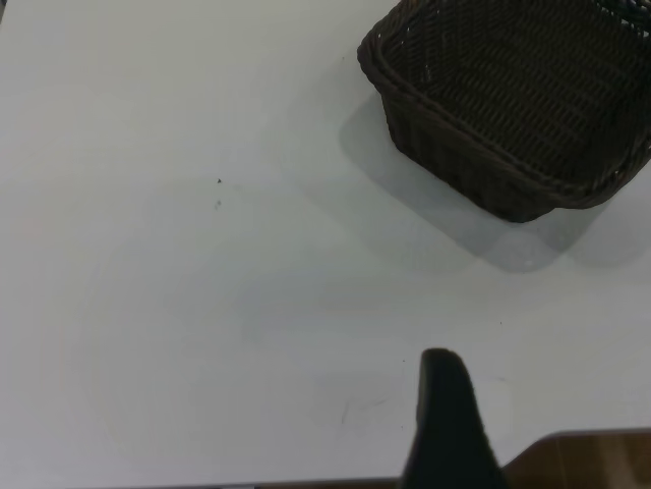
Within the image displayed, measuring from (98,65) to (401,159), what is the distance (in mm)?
285

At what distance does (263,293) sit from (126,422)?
0.416 ft

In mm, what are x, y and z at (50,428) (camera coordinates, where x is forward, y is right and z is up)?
(419, -188, -118)

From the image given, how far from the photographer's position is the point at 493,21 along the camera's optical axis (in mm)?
543

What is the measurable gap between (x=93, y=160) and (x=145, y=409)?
0.216 metres

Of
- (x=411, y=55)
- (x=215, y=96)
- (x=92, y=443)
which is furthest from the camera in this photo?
(x=215, y=96)

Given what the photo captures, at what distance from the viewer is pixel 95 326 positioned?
1.479 feet

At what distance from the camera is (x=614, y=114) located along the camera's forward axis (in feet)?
1.668

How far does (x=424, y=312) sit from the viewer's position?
1.485ft

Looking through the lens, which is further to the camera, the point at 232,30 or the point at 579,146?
the point at 232,30

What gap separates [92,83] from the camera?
553 mm

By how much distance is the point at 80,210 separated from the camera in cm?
49.5

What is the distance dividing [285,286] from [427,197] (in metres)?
0.136

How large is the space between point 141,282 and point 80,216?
80 mm

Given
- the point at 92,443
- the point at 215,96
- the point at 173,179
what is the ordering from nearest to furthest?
1. the point at 92,443
2. the point at 173,179
3. the point at 215,96

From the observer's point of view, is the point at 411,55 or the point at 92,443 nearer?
the point at 92,443

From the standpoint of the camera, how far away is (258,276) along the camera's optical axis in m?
0.467

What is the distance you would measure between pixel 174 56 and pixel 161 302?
23.9 cm

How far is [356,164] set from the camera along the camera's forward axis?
512mm

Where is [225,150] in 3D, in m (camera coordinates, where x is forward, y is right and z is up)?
(0.520, -0.089, 0.085)

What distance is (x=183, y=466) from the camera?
407 millimetres

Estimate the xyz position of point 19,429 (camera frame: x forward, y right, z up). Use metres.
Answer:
(0.420, -0.208, -0.118)

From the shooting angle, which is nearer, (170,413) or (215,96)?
(170,413)
